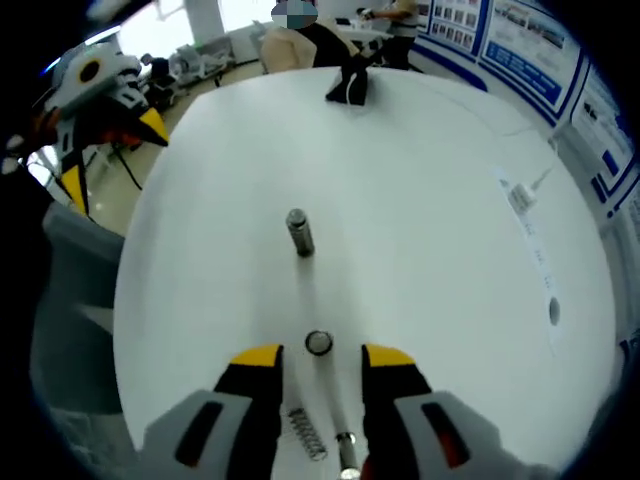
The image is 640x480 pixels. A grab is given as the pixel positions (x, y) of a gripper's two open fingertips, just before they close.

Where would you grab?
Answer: [[309, 317], [332, 365]]

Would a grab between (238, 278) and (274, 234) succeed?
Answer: No

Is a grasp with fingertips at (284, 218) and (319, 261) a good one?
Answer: Yes

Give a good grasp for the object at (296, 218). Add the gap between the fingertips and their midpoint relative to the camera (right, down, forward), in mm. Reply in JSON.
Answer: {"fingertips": [[279, 244], [324, 232]], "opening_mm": 37, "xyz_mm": [-17, -7, 166]}

